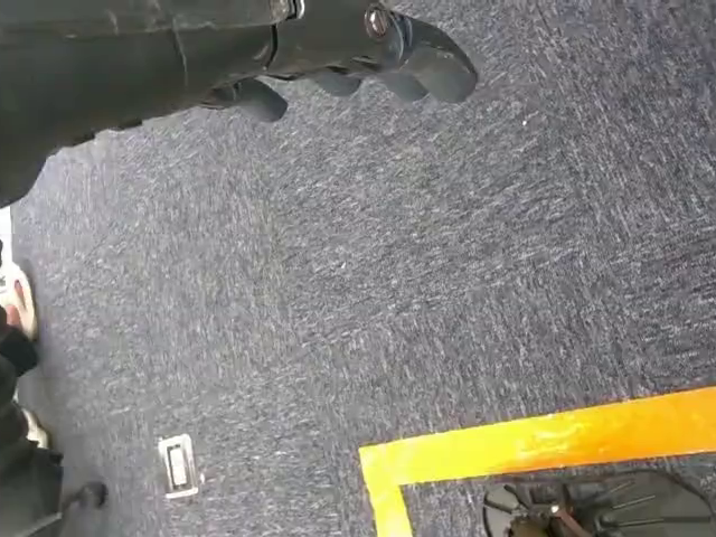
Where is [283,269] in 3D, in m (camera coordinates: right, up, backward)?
(-0.130, -0.001, -0.840)

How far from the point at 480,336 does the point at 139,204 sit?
88.1cm

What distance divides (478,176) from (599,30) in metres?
0.22

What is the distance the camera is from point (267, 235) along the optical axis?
0.87m

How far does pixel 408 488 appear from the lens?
66.9cm

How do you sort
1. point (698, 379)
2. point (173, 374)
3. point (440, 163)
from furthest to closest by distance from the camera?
point (173, 374) > point (440, 163) > point (698, 379)

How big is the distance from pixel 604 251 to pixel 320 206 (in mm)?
438

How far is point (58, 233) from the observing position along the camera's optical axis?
4.527 ft

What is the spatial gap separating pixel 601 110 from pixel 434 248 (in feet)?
0.86

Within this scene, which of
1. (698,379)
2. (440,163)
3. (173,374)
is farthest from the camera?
(173,374)

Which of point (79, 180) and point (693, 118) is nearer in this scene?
point (693, 118)

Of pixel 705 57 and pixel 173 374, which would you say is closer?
pixel 705 57

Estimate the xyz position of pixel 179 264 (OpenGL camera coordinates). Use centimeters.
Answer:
(-38.1, 0.8, -102.0)

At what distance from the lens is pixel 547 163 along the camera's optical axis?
585 millimetres

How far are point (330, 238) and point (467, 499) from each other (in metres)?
0.43

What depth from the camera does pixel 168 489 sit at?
3.299 feet

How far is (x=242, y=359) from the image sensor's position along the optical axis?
2.919 feet

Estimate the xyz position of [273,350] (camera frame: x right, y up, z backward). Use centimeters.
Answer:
(-14.9, -14.5, -84.4)

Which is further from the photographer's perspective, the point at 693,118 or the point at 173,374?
the point at 173,374

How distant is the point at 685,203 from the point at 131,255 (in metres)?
1.09

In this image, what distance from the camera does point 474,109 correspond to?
0.65 metres

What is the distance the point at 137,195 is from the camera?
3.733ft

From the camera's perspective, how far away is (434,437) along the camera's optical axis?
651 mm
